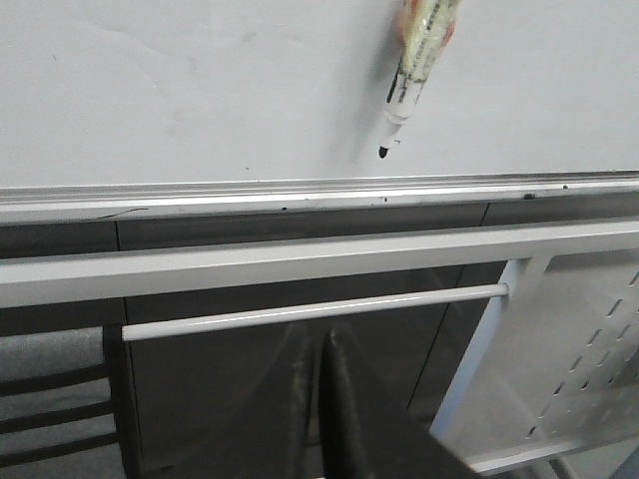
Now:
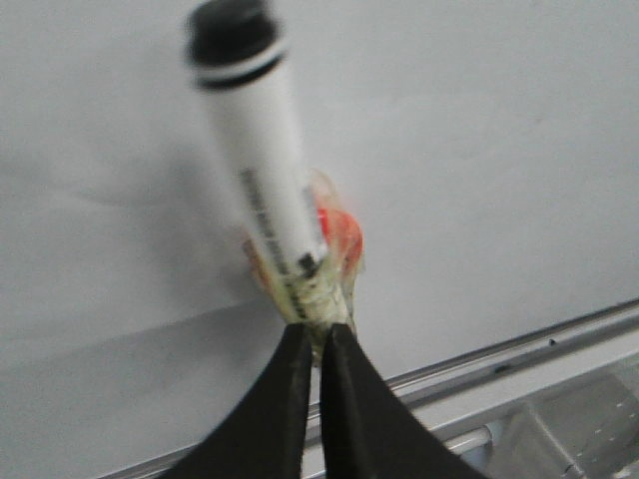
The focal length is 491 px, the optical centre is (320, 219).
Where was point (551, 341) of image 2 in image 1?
[564, 186]
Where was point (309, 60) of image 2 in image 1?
out of view
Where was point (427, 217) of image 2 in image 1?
[506, 30]
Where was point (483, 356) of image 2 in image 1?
[517, 182]
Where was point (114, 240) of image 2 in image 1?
out of view
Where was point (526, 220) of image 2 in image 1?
[562, 56]
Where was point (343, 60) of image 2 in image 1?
out of view
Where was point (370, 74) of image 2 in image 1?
out of view
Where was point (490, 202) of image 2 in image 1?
[543, 31]
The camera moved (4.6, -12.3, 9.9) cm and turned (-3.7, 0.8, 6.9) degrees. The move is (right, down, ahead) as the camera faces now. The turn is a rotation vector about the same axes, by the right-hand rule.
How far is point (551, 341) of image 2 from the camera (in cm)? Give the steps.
Same point in image 1: (564, 186)
Lens distortion: small
Without the rotation = (564, 186) rotated by (3.7, -0.8, -6.9) degrees = (550, 126)
Disparity in y = 126 - 341 = -215 px
Pixels from centre = 126 - 219 = -93 px
Depth = (focal length × move down - pixels from centre × move ahead) / disparity = (491 × (-12.3) - (-93) × 9.9) / (-215) = (-6039.3 - (-920.7)) / (-215) = -5118.6 / (-215) = 23.8 cm
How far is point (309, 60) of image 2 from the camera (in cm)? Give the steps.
Same point in image 1: out of view, so can't triangulate
Depth ≈ 10.5 cm
